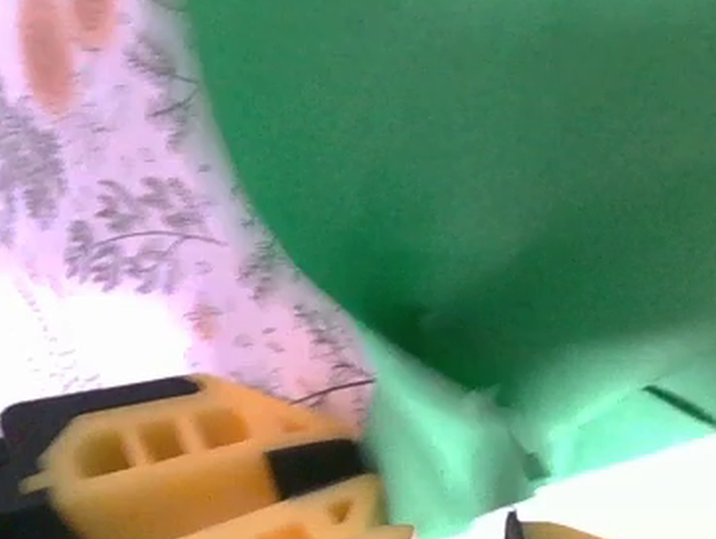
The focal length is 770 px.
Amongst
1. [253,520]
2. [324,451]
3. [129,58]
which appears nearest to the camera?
[253,520]

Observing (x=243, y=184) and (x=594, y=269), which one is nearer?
(x=594, y=269)

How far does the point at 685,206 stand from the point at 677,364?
0.079 ft

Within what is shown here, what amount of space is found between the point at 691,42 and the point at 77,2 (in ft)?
0.641

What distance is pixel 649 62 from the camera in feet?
0.319

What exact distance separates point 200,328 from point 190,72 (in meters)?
0.071

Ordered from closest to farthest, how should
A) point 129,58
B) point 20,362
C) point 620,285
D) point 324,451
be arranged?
point 620,285, point 324,451, point 129,58, point 20,362

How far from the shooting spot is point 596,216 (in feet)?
0.354

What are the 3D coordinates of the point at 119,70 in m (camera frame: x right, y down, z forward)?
(-0.066, -0.056, 0.225)

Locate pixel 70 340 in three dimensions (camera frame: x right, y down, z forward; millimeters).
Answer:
(-107, 27, 305)

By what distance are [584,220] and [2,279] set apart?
12.01 inches

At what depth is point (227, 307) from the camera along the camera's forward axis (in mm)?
207

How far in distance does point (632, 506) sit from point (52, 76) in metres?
0.224

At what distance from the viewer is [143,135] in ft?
0.731

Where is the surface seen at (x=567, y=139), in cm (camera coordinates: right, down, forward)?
(3.0, -1.9, 10.8)

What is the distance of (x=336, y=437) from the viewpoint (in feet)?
0.564

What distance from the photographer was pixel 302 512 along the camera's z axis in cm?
15.2

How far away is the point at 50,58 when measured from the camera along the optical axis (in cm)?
26.0

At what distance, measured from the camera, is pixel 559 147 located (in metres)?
0.109

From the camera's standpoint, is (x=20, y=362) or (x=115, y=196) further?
(x=20, y=362)

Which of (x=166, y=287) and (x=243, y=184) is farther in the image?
(x=166, y=287)

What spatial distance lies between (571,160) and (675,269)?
21 millimetres

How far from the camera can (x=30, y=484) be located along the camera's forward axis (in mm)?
145
